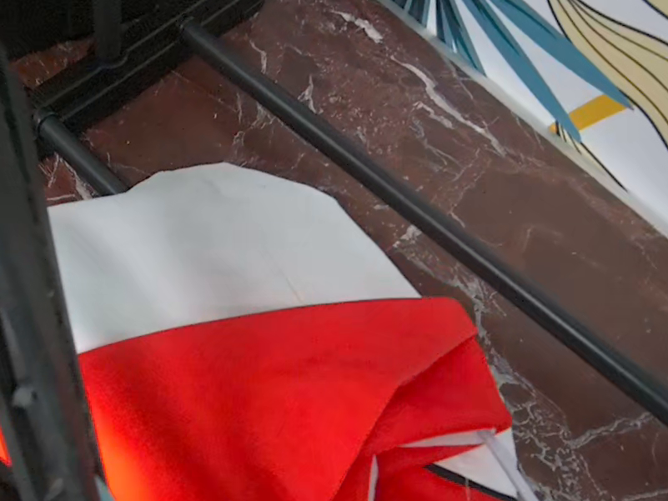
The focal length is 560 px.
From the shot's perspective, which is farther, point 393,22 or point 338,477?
point 393,22

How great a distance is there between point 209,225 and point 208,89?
303 millimetres

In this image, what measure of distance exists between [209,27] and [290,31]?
0.283ft

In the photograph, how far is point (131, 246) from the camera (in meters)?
0.222

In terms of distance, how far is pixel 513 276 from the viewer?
17.94 inches

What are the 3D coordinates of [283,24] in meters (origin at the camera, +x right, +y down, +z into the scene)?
(-0.056, -0.201, 0.580)

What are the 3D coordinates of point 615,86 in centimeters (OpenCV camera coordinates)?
(21.3, -12.1, 58.9)

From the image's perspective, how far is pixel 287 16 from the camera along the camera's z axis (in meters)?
0.588

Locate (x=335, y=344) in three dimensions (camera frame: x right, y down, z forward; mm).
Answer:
(-1, 28, 189)

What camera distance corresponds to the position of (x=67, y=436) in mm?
68

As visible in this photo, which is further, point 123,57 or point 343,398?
point 123,57

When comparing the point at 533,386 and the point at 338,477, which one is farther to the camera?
the point at 533,386

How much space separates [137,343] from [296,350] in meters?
0.053

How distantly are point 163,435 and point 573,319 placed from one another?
13.86 inches

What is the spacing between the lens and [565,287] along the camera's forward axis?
51.3cm

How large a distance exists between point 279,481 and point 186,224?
11.6cm

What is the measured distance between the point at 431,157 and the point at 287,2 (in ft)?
0.682

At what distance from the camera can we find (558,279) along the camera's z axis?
51.5cm

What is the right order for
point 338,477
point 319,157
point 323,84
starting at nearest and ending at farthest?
1. point 338,477
2. point 319,157
3. point 323,84

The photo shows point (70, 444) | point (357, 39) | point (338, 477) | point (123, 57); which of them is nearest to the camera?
point (70, 444)

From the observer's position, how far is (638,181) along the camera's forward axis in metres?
0.610

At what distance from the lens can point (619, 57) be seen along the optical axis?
579mm

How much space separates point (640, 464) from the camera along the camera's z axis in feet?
1.478
